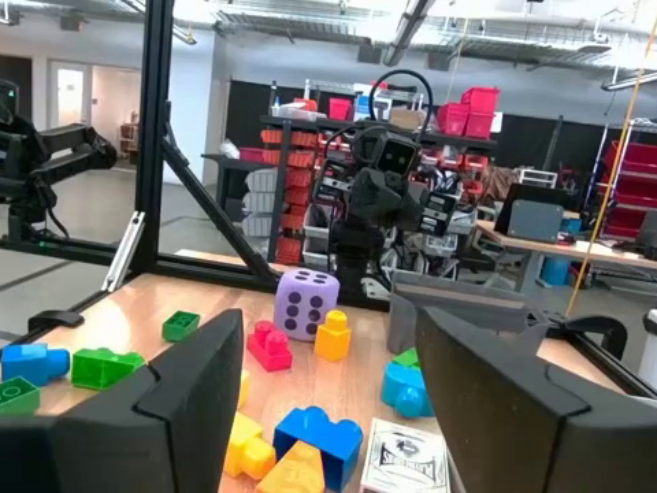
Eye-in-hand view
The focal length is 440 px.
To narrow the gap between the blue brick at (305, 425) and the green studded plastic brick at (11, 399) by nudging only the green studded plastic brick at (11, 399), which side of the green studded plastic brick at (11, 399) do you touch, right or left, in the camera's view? left
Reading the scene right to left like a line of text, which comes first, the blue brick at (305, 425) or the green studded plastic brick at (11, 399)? the blue brick
